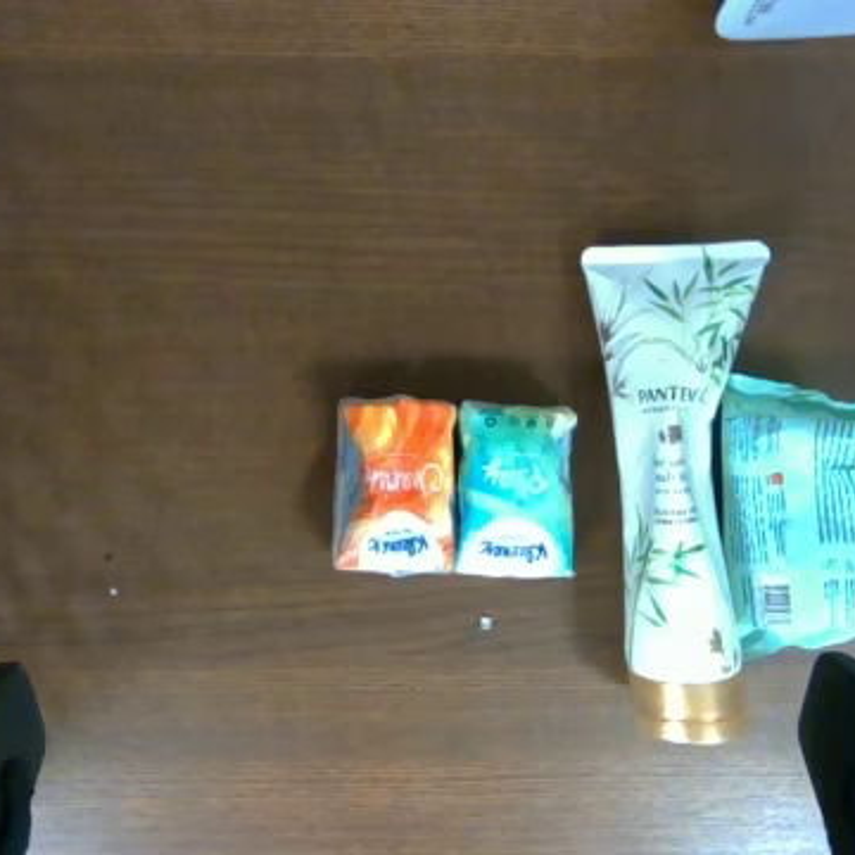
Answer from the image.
[request] On the horizontal interval spanning the centers of the Pantene tube and the teal packet at <516, 438>, which end, right or left, is the Pantene tube at?
[reply] Right.
[request] If a pointer landed on the Pantene tube when it was meant for the teal packet at <516, 438>, which direction would correct it, right or left?
[reply] Left.
[request] Viewing this photo on a small screen that starts at the top and scrolls down, which of the orange packet at <395, 473> or the Pantene tube comes into view first?
[reply] The Pantene tube.
